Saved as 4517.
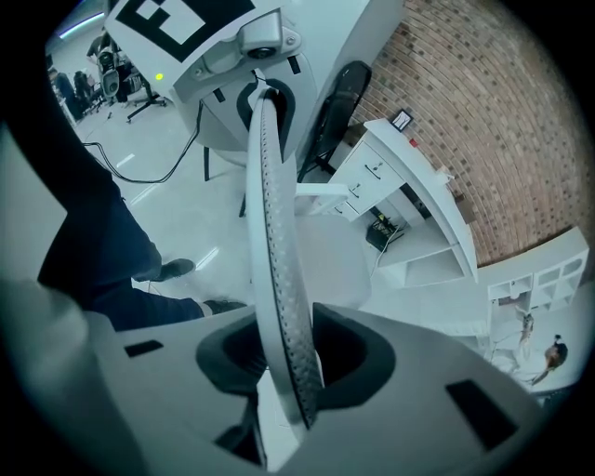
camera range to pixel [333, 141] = 89 centimetres
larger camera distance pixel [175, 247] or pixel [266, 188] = Pixel [175, 247]
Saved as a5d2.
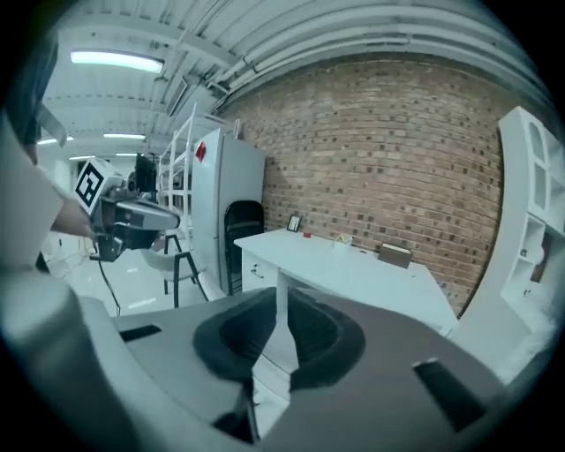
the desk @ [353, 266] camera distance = 65 centimetres
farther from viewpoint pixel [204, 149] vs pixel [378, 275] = Pixel [204, 149]
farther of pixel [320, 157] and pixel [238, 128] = Pixel [238, 128]
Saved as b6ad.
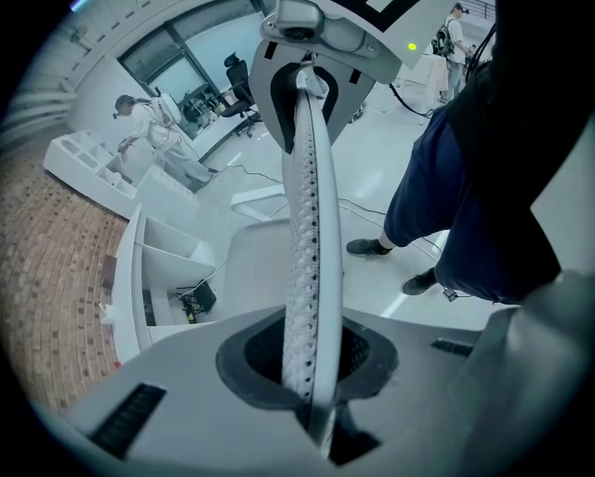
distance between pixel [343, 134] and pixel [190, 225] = 204 centimetres
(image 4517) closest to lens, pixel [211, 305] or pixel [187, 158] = Pixel [211, 305]
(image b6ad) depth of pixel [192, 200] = 146 centimetres
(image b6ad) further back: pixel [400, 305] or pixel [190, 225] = Pixel [190, 225]
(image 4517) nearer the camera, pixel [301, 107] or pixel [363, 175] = Pixel [301, 107]
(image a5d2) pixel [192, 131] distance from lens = 105 centimetres
